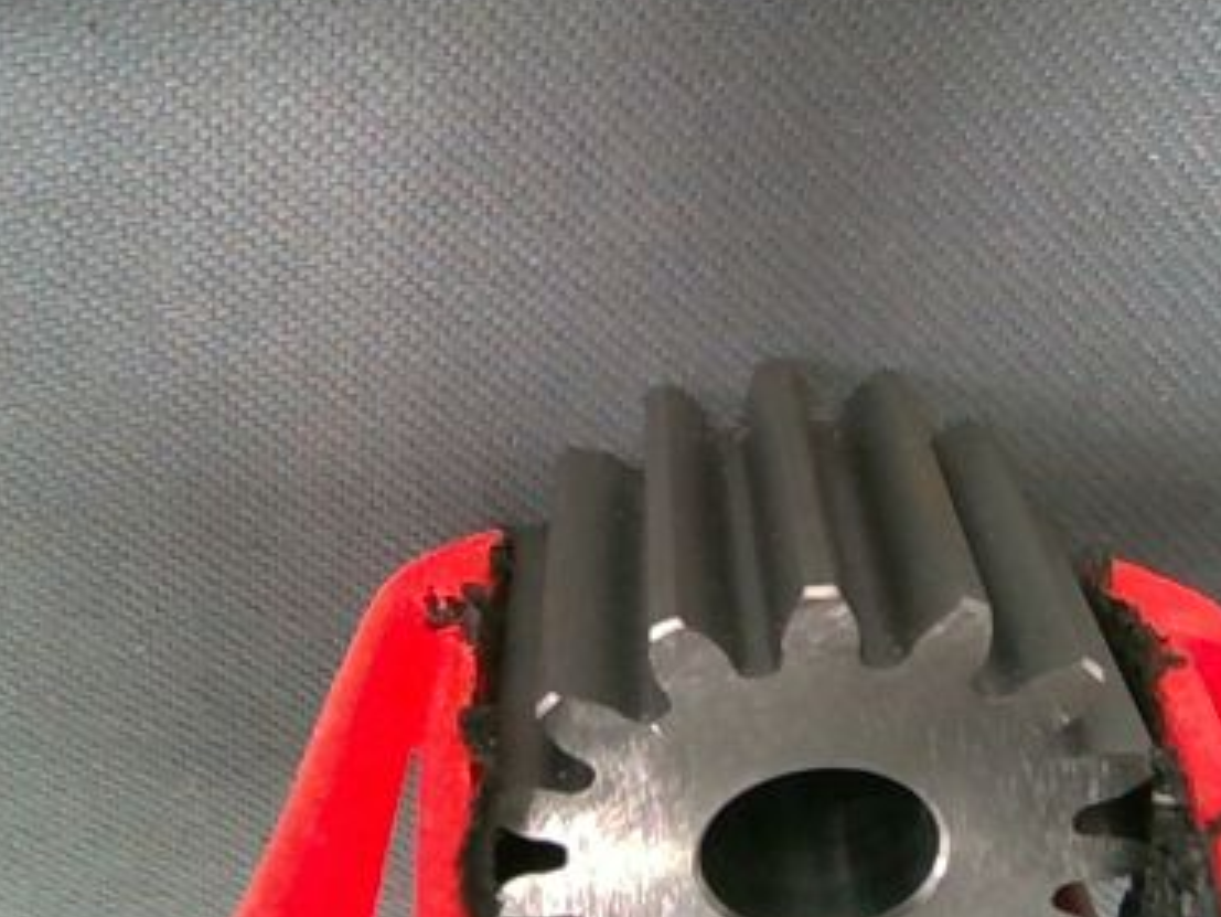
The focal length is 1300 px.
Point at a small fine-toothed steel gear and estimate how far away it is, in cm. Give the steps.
Pixel: (828, 739)
Opposite edges: (500, 699), (1142, 725)
Span in pixels = sqrt((1142 - 500)**2 + (725 - 699)**2) = 643 px
Actual span ~ 3.9 cm
Distance = focal length * actual span / span in pixels = 1300 * 3.9 / 643 = 7.9 cm
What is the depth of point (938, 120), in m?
0.087
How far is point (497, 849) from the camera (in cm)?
7.7
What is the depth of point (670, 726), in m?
0.073
